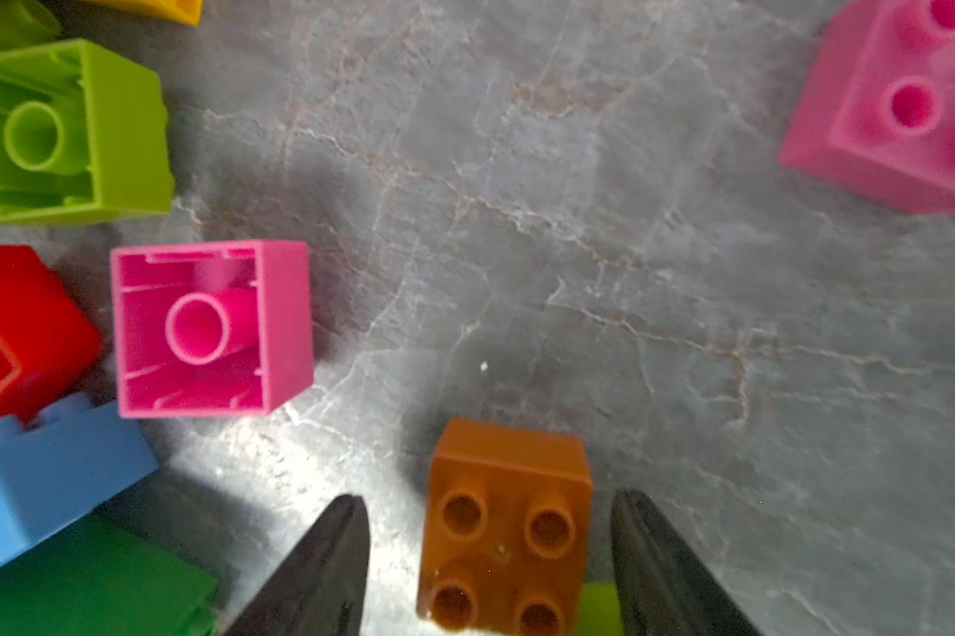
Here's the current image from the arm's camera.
**Question:** Viewed from the camera, which direction does the lime square brick at <59, 112> move if it trades places with the orange brick at <508, 481>: right or left?
**Answer:** right

**Question:** To slide the orange brick at <508, 481> horizontally in the image until it touches the lime square brick at <59, 112>, which way does the orange brick at <508, 481> move, right or left?
**Answer:** left

